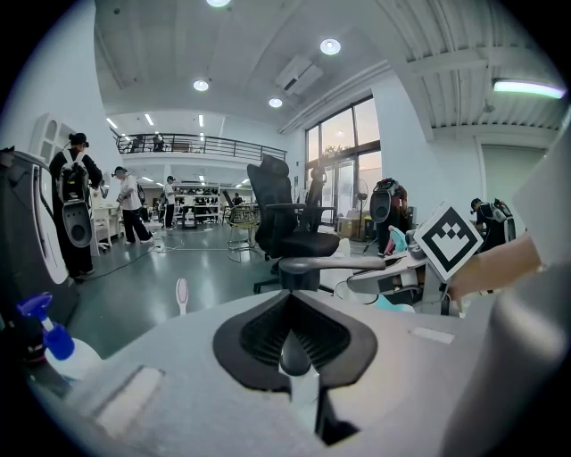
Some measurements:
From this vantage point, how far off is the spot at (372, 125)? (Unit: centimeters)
Approx. 300.4 centimeters
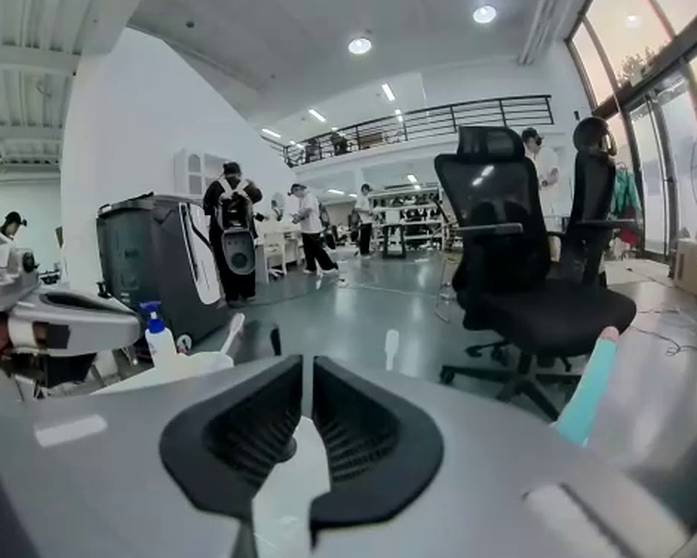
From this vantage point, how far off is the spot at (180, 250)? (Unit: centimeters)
Approx. 118.7 centimeters
